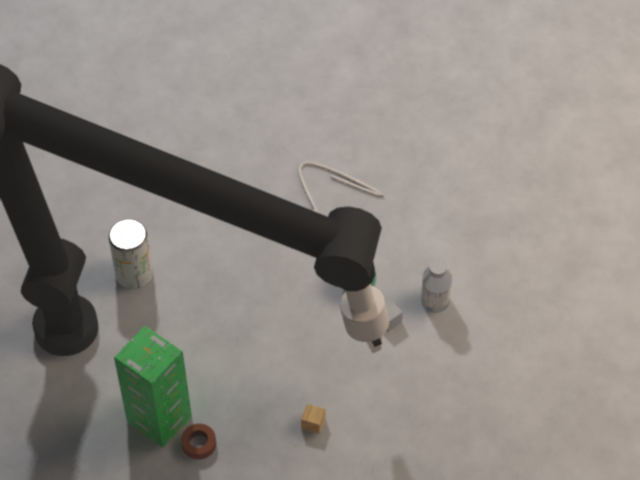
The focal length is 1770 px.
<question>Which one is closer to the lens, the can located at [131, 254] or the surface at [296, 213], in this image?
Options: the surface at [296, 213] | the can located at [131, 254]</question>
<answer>the surface at [296, 213]</answer>
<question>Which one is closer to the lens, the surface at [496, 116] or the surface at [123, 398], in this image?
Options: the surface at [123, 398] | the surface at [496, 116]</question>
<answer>the surface at [123, 398]</answer>
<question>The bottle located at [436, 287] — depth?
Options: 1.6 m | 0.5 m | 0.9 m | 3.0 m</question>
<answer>3.0 m</answer>
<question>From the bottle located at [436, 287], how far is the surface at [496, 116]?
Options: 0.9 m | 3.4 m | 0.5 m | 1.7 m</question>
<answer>0.5 m</answer>
